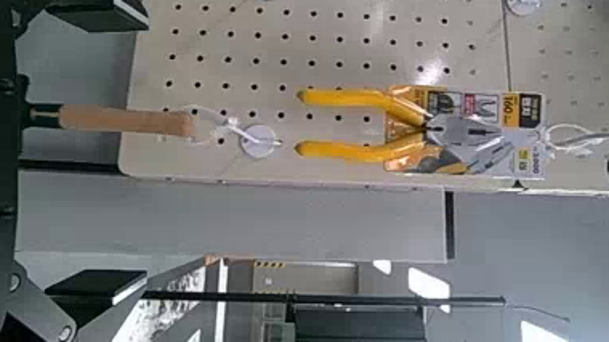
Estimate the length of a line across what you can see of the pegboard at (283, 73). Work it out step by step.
Real span ≈ 39.1 cm
Edges: (133, 73), (505, 73)
Span in the image = 505 - 133 = 372 px
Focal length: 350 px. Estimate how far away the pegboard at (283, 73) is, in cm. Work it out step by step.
Distance = focal length * real span / span in the image = 350 * 39.1 / 372 = 36.8 cm
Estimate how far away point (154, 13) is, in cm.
36.6
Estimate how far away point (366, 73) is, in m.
0.364
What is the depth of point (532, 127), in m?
0.280
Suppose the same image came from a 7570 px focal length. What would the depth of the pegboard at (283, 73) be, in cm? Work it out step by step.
Distance = focal length * real span / span in the image = 7570 * 39.1 / 372 = 795.7 cm
